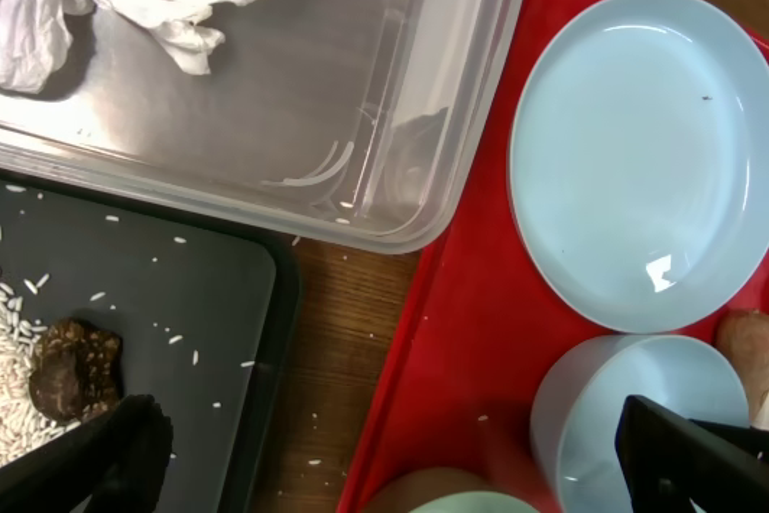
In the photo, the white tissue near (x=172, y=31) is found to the left of the gripper.
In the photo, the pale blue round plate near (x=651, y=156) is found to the right of the gripper.
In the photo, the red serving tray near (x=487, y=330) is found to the right of the gripper.
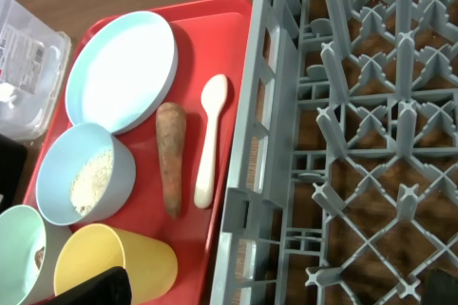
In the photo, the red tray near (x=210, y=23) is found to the left of the gripper.
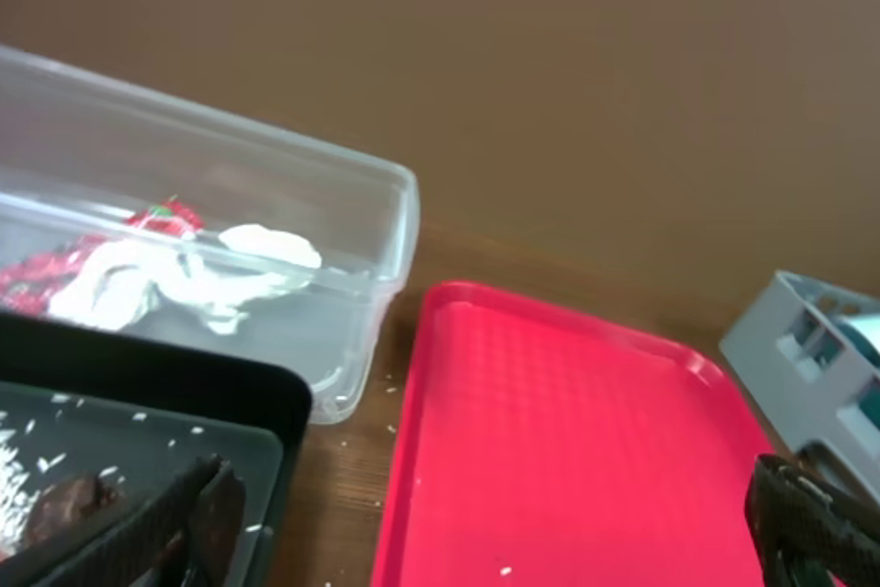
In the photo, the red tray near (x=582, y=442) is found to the right of the gripper.
